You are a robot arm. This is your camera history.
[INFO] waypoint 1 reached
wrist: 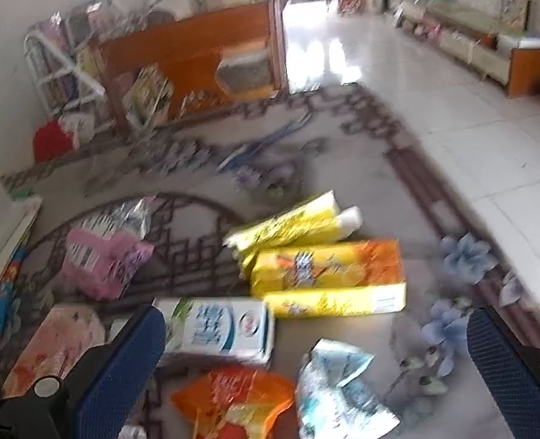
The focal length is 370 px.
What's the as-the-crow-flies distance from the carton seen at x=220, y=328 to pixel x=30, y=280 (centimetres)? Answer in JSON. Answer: {"result_cm": 33.8}
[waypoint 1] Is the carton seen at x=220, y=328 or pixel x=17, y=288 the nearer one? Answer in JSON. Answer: {"result": "carton seen at x=220, y=328"}
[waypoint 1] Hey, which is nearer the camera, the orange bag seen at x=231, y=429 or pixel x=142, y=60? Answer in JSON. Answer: {"result": "orange bag seen at x=231, y=429"}
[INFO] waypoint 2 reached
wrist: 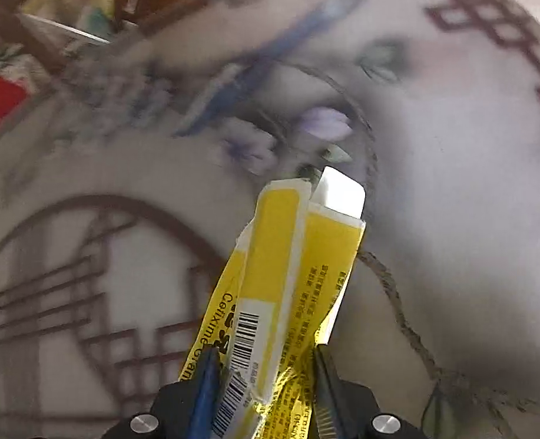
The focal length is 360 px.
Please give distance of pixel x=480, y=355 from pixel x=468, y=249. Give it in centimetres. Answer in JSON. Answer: {"result_cm": 4.9}
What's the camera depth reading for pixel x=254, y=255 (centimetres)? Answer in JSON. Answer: {"result_cm": 10.4}
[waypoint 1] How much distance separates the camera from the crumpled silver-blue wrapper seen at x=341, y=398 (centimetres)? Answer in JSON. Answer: {"result_cm": 23.3}
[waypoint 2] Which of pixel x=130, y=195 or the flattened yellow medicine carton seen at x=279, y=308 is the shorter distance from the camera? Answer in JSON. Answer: {"result": "flattened yellow medicine carton seen at x=279, y=308"}
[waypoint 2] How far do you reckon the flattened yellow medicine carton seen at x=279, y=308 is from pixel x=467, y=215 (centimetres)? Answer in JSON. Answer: {"result_cm": 11.7}
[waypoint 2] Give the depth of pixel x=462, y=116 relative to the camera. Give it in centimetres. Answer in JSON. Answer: {"result_cm": 18.3}
